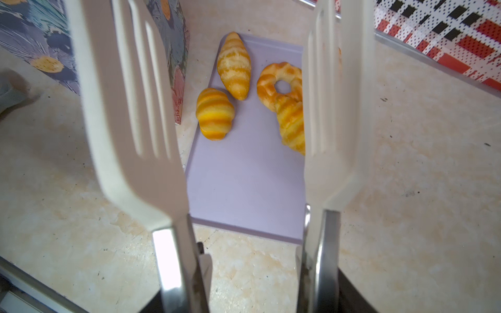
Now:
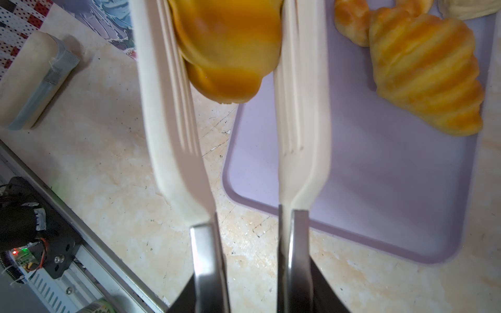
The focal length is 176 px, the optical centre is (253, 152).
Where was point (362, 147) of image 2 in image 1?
[276, 176]
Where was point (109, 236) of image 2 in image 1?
[50, 275]
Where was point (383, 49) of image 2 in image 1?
[282, 118]
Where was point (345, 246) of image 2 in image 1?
[268, 244]
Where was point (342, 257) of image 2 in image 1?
[267, 253]
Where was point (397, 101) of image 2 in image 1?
[292, 148]
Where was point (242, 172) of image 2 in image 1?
[193, 197]
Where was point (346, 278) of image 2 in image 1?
[269, 267]
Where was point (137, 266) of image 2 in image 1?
[85, 299]
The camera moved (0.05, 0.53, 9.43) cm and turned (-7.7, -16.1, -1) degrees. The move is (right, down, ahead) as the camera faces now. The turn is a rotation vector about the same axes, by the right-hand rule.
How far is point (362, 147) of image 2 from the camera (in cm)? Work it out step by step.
In image 1: (276, 176)
Lens distortion: small
With the camera's turn undone = (276, 176) rotated by (7.7, 16.1, 1) degrees = (329, 154)
Parallax in x = 329 - 362 = -33 px
Pixels from centre = 329 - 253 = 76 px
Depth = (focal length * move right - pixels from centre * move ahead) / parallax = (176 * 0.05 - 76 * 9.43) / (-33) = (8.8 - 716.68) / (-33) = -707.88 / (-33) = 21.5 cm
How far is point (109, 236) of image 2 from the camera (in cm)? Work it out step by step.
In image 1: (50, 275)
Lens distortion: small, but non-square pixels can throw off triangulation
Estimated depth ≈ 28.1 cm
